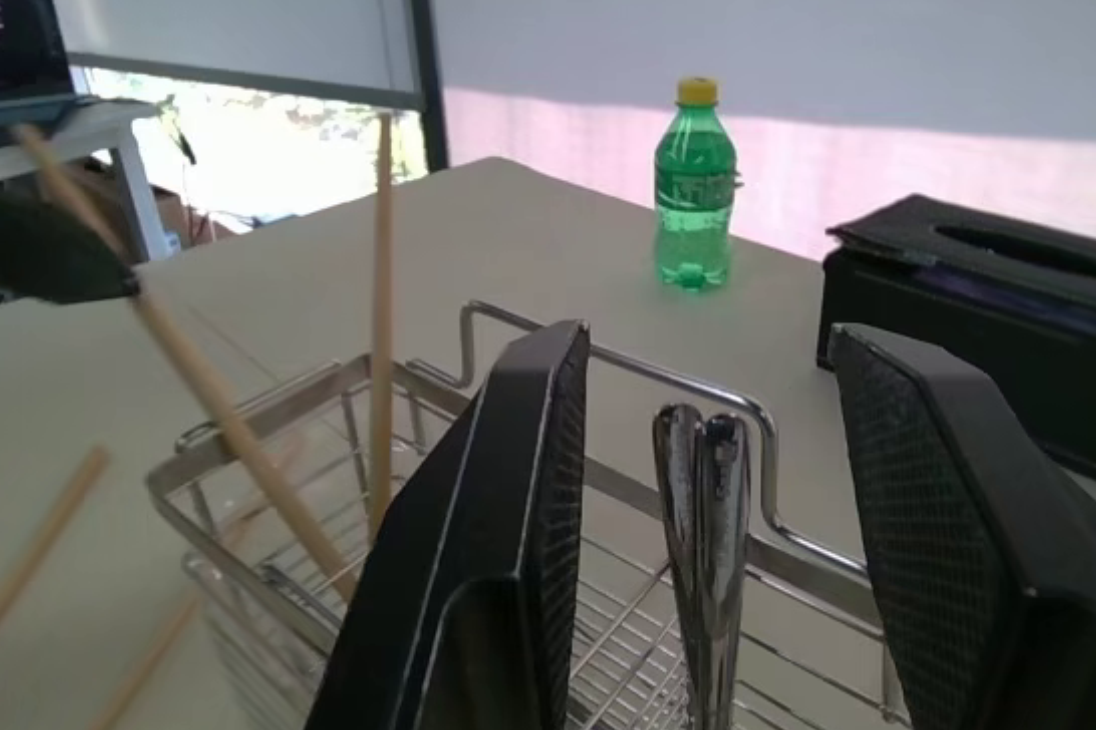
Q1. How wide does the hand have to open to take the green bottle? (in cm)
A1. 6.4 centimetres

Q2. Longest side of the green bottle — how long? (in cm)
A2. 16.4 centimetres

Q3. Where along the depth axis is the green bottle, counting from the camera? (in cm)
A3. 62.8 centimetres

